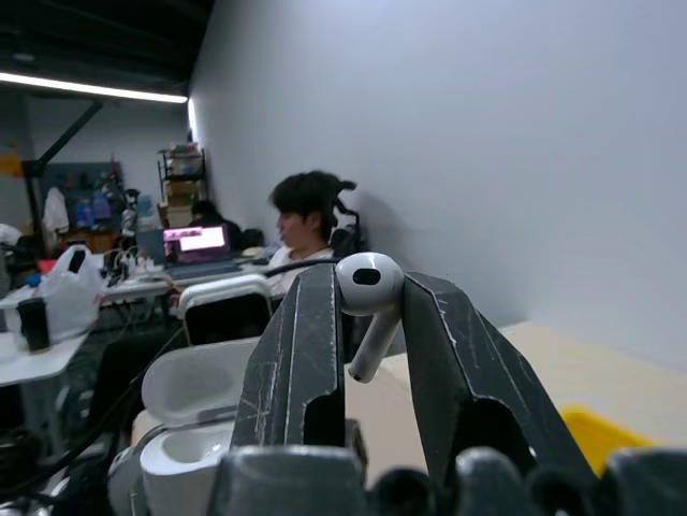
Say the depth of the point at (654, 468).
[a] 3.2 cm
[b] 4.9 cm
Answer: b
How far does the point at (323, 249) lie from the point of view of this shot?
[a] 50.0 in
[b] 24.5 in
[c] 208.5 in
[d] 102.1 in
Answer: a
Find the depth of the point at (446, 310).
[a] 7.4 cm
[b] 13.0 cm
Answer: a
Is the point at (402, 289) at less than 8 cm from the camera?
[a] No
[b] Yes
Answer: a
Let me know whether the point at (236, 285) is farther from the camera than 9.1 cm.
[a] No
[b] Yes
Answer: b
